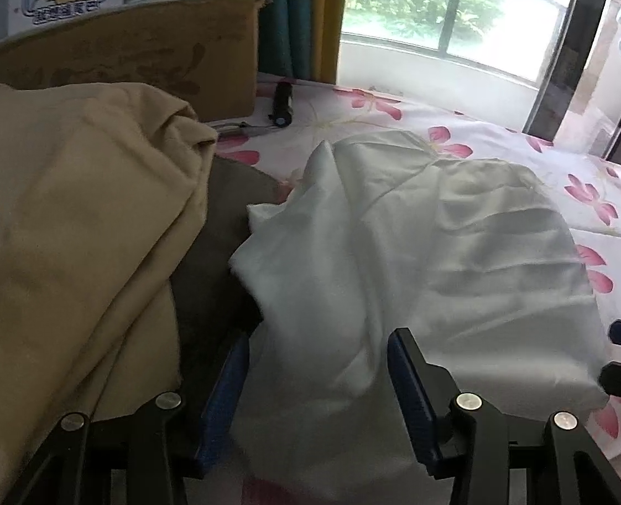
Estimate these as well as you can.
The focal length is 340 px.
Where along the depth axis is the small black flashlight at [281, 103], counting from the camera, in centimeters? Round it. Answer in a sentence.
From the lens, the small black flashlight at [281, 103] is about 34cm away.
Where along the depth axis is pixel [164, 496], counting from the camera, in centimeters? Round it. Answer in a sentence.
From the lens, pixel [164, 496] is about 5cm away.
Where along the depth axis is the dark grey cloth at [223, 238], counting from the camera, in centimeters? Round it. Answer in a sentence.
From the lens, the dark grey cloth at [223, 238] is about 16cm away.
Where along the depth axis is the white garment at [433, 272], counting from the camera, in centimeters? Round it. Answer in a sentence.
From the lens, the white garment at [433, 272] is about 15cm away.
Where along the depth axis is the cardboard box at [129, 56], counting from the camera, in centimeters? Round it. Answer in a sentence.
From the lens, the cardboard box at [129, 56] is about 23cm away.
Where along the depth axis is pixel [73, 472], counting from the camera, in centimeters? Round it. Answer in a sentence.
From the lens, pixel [73, 472] is about 5cm away.
